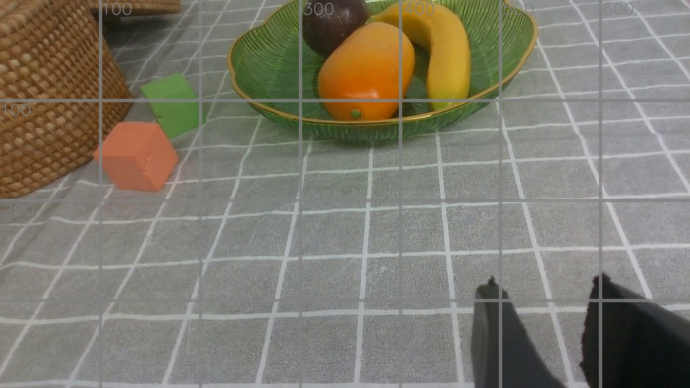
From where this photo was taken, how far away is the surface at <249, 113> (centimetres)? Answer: Around 42.3 centimeters
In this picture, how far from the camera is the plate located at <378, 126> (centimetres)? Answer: Around 32.8 centimeters
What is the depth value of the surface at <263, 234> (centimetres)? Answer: Around 31.4 centimeters
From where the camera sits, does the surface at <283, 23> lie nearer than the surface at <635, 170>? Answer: No
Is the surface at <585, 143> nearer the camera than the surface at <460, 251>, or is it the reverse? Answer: The surface at <460, 251>
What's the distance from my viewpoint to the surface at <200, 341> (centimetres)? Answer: Around 26.2 centimeters
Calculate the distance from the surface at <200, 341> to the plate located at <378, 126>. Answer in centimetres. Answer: Around 17.2 centimeters
